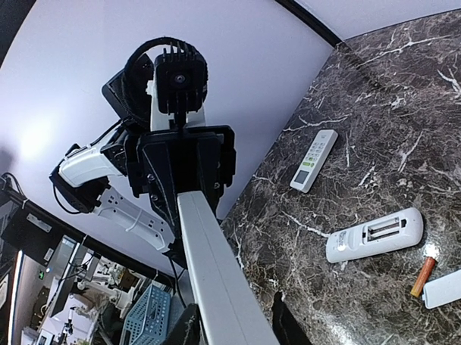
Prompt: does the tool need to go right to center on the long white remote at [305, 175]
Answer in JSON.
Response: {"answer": true}

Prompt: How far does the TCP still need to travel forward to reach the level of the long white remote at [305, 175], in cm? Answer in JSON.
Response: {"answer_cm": 38.4}

